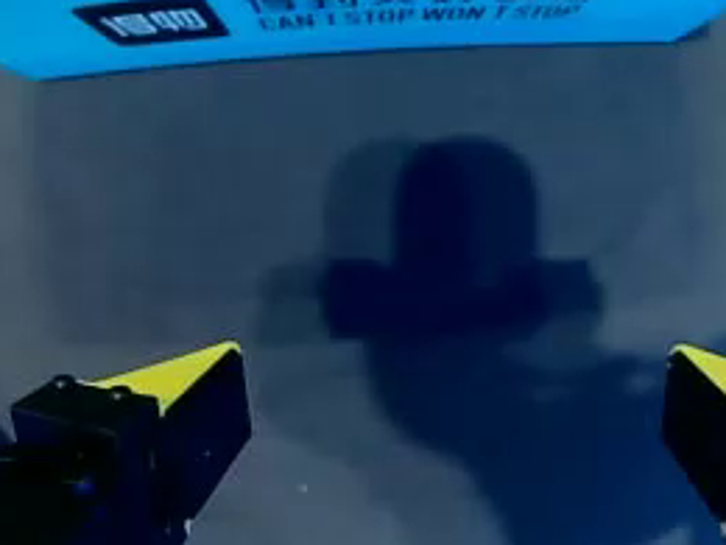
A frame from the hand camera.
What depth does the camera see the point at (143,339) at?
[A] 52.9 cm
[B] 17.2 cm
[C] 30.2 cm
[C] 30.2 cm
Looking at this photo, what's the depth of the point at (275,241)?
[A] 29.5 cm
[B] 15.2 cm
[C] 57.2 cm
[A] 29.5 cm
What's the spatial distance between the point at (275,241) and the point at (12,233)?
[A] 3.6 cm
[B] 1.7 cm
[C] 16.0 cm
[D] 7.6 cm
[C] 16.0 cm
How far does the camera sit from the point at (12,233)?
[A] 29.9 cm
[B] 55.5 cm
[A] 29.9 cm
How far back from the lens is the point at (638,331)?
[A] 15.8 cm
[B] 29.6 cm
[B] 29.6 cm
How far back from the lens is the point at (174,345)?
[A] 30.2 cm
[B] 21.5 cm
[C] 15.3 cm
[A] 30.2 cm
